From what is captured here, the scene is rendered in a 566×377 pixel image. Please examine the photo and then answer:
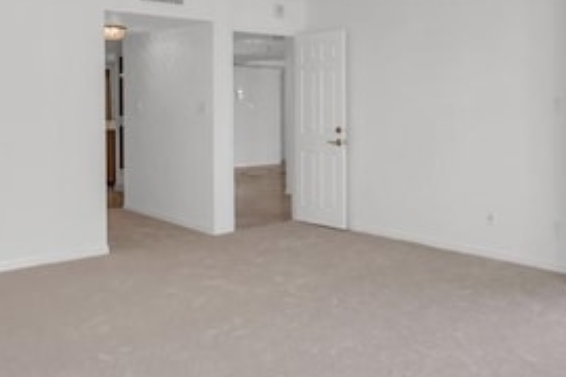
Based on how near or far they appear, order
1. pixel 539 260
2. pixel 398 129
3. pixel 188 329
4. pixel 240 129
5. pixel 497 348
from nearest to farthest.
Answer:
pixel 497 348 < pixel 188 329 < pixel 539 260 < pixel 398 129 < pixel 240 129

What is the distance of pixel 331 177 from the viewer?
6.73 meters

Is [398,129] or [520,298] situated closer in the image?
[520,298]

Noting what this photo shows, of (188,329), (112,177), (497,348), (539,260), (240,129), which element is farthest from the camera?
(240,129)

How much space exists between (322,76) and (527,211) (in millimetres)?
2808

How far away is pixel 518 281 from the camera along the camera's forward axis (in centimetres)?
440

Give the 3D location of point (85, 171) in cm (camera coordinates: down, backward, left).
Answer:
(-18, -581, 160)

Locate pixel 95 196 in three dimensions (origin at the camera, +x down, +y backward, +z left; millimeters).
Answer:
(38, -5899, 1538)

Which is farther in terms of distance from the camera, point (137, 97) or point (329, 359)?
point (137, 97)

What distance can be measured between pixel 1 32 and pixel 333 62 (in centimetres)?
293

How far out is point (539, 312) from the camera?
3.69 meters

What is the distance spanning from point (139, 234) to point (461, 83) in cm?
352

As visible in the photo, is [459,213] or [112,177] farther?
[112,177]

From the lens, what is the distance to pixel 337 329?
368cm

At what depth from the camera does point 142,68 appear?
25.4ft

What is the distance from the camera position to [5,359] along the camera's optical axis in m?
3.64

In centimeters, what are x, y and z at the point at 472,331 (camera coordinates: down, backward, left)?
(80, -348, -107)

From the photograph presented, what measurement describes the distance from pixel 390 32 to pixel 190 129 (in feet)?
7.59

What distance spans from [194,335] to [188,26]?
382cm

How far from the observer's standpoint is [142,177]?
797 cm

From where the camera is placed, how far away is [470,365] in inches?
120

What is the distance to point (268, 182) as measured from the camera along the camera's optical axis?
10510 millimetres

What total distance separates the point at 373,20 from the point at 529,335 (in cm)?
377
